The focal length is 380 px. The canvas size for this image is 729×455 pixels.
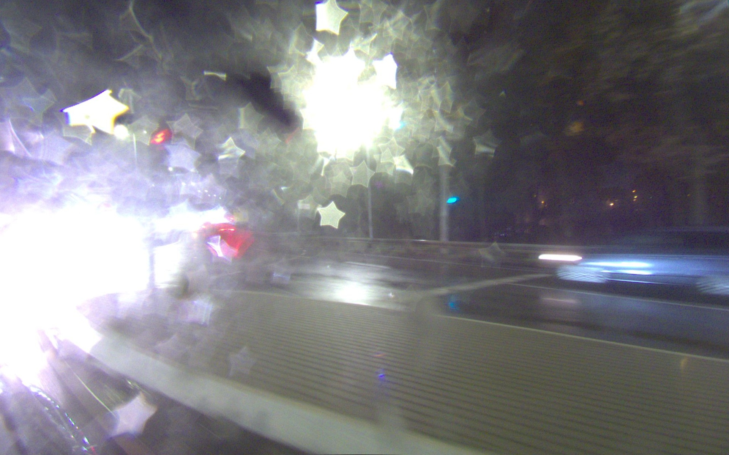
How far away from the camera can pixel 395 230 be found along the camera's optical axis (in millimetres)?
27375

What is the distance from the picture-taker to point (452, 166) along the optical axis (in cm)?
1662

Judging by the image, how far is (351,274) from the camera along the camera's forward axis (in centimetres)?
1145

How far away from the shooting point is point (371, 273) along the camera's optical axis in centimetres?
1141

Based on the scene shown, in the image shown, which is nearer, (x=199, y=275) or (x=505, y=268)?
(x=199, y=275)

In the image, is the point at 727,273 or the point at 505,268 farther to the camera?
the point at 505,268

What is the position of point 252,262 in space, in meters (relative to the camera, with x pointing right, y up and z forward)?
(-4.47, -1.47, 15.89)

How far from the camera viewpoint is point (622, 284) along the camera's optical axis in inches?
328

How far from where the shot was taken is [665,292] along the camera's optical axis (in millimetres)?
7647

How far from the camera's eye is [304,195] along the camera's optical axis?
39.4 metres

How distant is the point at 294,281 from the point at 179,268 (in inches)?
249

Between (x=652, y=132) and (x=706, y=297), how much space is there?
849 cm

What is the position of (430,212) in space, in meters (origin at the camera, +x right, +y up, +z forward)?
(4.17, 0.76, 21.97)

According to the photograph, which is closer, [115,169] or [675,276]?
[675,276]

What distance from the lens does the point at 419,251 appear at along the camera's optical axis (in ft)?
59.6

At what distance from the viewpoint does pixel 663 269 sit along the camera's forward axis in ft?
25.6

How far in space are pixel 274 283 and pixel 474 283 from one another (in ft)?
16.5

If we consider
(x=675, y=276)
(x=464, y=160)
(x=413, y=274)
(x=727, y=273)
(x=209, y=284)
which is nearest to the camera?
(x=727, y=273)

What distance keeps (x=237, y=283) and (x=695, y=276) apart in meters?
10.1

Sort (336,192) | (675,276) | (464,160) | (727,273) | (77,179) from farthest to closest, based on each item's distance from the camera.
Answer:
(336,192) → (77,179) → (464,160) → (675,276) → (727,273)

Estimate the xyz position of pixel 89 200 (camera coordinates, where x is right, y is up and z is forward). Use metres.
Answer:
(-17.43, 1.61, 24.55)

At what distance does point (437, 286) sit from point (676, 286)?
480 centimetres

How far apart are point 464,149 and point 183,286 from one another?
39.9 ft
